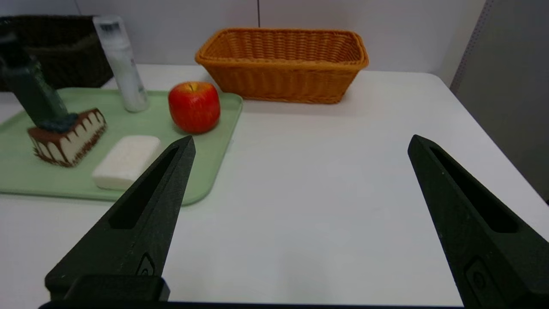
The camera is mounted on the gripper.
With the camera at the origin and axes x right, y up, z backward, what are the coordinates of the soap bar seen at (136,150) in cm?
[-18.4, 0.7, -36.3]
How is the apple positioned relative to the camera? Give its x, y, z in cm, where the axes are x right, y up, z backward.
[-11.8, 8.3, -39.5]
